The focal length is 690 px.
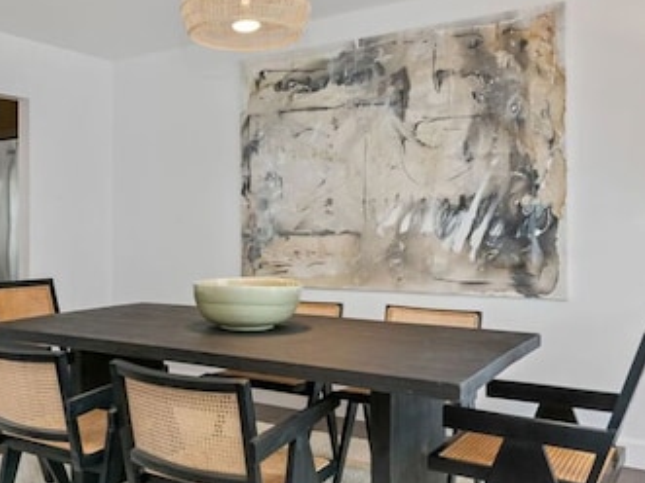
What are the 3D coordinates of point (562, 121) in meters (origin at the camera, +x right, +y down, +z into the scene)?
(1.15, -0.58, 3.57)

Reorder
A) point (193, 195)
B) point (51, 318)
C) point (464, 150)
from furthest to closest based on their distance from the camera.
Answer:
point (193, 195) → point (464, 150) → point (51, 318)

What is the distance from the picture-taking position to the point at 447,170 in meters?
3.82

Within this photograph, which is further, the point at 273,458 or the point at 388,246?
the point at 388,246

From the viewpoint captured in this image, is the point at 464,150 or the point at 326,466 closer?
the point at 326,466

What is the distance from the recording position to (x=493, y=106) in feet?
12.1

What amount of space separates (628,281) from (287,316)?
70.0 inches

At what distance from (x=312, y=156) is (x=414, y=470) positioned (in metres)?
2.34

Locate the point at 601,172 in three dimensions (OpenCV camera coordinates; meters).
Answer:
(1.31, -0.33, 3.51)

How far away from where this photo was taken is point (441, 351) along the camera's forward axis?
223 centimetres

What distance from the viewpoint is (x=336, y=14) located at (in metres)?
4.10

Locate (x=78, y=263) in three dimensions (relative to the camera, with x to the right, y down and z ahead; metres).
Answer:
(-1.74, 0.16, 4.77)

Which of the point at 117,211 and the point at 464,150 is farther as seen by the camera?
the point at 117,211

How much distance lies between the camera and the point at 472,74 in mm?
3747

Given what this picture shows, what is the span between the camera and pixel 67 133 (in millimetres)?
4670

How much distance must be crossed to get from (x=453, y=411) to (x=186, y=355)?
0.85 m

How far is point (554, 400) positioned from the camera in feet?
8.06

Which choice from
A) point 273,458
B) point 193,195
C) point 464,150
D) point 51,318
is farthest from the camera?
point 193,195

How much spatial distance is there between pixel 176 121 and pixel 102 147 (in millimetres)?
660

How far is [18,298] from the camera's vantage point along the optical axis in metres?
3.22

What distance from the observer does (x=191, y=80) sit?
15.3 feet

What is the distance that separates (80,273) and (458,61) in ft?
9.46

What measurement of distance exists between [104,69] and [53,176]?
3.07 feet
